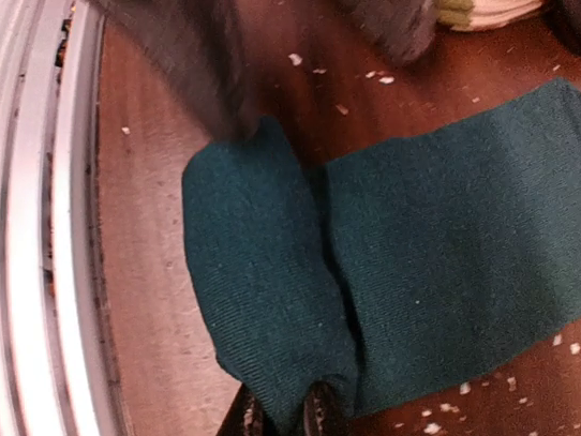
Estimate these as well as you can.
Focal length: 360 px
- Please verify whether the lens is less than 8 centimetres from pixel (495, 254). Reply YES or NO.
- NO.
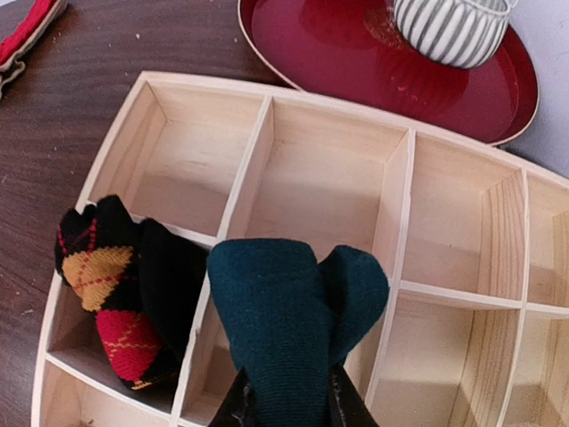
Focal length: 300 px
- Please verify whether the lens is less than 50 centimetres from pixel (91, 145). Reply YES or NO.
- YES.
